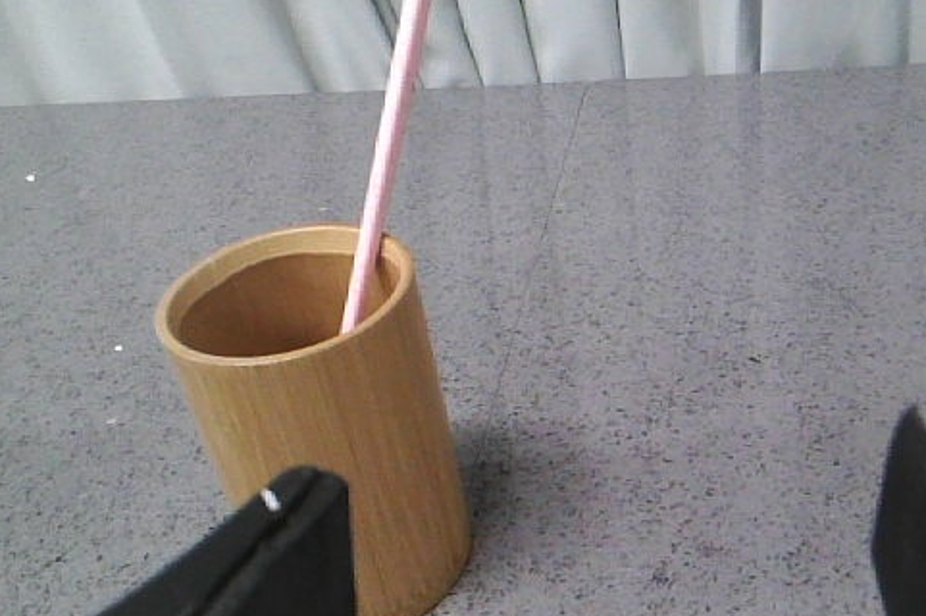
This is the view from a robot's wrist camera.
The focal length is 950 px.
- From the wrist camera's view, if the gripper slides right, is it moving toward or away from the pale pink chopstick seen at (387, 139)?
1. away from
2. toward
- 1
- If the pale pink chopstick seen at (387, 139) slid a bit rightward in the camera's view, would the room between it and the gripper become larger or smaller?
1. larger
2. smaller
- 2
